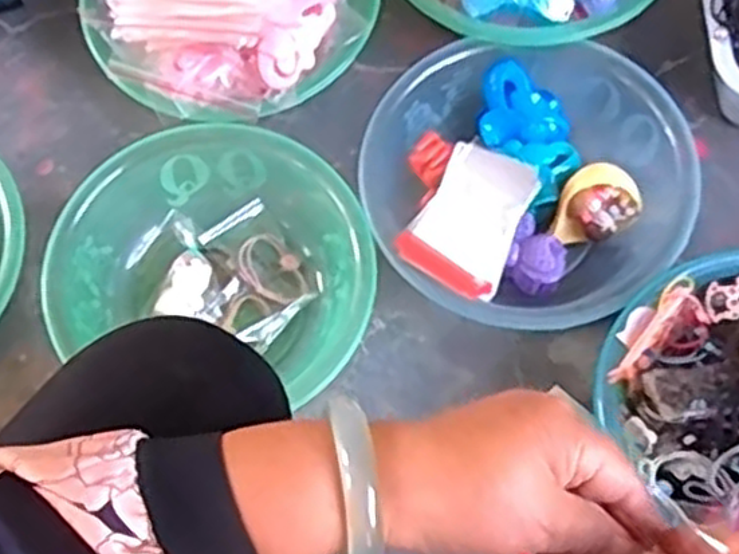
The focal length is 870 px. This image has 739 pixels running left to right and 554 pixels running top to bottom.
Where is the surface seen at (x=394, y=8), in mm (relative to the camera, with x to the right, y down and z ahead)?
(18, -220, 759)

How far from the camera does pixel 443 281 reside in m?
0.634

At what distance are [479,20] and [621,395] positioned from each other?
0.322 meters

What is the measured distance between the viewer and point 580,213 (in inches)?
27.34

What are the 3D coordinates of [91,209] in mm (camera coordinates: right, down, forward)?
(-216, -50, 669)

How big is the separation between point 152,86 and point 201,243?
126mm

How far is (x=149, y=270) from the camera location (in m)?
0.699

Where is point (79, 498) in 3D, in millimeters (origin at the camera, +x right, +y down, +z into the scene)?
(-105, 80, 301)

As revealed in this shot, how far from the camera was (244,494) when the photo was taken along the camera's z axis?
1.044 feet

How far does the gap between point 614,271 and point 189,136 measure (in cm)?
34.0

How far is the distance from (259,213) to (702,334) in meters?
0.341

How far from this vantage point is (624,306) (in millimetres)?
617

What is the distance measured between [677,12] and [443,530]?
1.958 feet

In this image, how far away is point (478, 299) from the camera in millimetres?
639

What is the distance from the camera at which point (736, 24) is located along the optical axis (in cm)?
70.8

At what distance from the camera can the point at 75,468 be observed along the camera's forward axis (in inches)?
12.29

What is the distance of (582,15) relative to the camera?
0.714m
